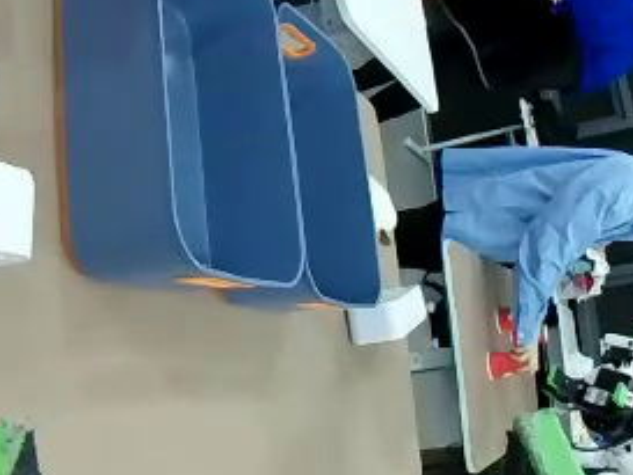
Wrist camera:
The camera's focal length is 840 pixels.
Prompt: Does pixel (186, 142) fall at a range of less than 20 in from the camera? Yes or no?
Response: no

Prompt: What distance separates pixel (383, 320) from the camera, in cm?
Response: about 109.0 cm

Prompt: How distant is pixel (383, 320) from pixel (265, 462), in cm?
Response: about 35.5 cm

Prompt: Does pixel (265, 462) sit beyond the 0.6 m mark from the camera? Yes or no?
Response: yes

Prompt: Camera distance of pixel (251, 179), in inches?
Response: about 28.3 in

